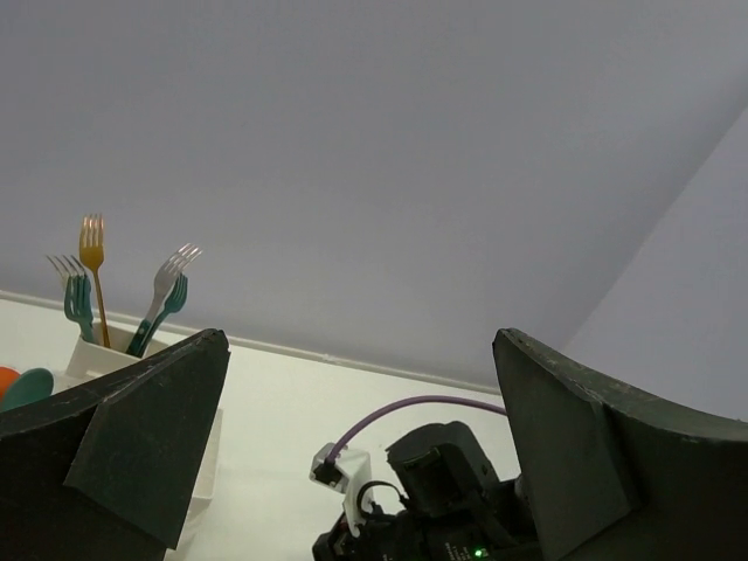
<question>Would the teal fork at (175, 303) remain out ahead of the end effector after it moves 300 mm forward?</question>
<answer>nope</answer>
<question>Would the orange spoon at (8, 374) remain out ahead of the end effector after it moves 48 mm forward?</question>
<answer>yep</answer>
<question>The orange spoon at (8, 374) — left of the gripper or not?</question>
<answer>yep</answer>
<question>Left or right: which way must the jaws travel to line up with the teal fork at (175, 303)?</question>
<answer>left</answer>
